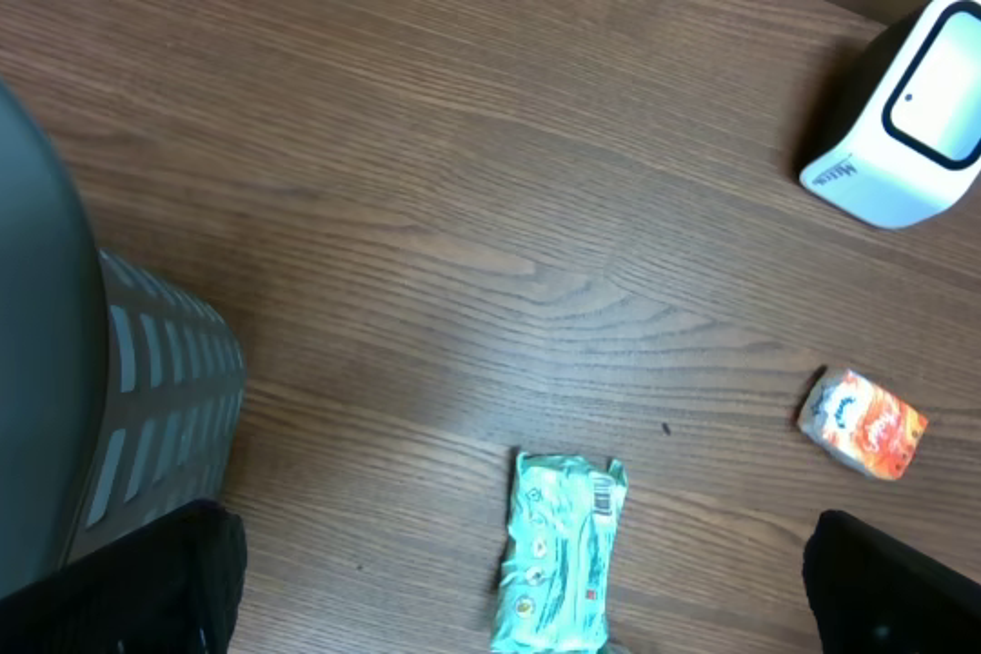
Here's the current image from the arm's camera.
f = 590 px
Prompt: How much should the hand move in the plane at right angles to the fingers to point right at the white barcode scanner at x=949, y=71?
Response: right 26.3 cm, then up 5.6 cm

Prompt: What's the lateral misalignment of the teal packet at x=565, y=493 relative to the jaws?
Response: right 3.0 cm

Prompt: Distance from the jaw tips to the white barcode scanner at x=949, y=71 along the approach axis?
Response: about 31.9 cm

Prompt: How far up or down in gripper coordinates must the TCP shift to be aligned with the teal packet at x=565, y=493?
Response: down 18.4 cm

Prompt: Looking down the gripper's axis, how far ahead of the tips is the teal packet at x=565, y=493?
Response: about 21.7 cm

